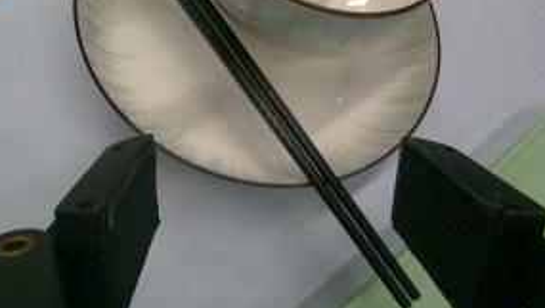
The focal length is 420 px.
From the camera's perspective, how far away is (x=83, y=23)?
0.582ft

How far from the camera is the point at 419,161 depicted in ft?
0.321

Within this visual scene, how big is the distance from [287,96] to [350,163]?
4.9 cm

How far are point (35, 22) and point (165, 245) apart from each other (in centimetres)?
13.3

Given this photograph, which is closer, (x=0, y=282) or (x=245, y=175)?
(x=0, y=282)

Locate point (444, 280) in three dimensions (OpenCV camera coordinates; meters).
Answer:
(0.035, 0.026, 0.088)

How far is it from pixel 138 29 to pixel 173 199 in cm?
8.9

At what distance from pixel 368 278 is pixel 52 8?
8.30 inches

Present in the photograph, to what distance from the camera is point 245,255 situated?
0.193 metres

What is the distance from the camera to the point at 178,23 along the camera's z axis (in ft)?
0.710

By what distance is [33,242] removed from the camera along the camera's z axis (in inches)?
2.64

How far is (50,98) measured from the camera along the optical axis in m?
0.193

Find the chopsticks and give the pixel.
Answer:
[280,110]

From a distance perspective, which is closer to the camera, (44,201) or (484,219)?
(484,219)

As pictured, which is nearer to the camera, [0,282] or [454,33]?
[0,282]

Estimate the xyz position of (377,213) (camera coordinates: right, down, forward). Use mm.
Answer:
(53, 30, 217)

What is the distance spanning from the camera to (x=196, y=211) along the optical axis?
0.194 metres

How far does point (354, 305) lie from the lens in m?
0.188
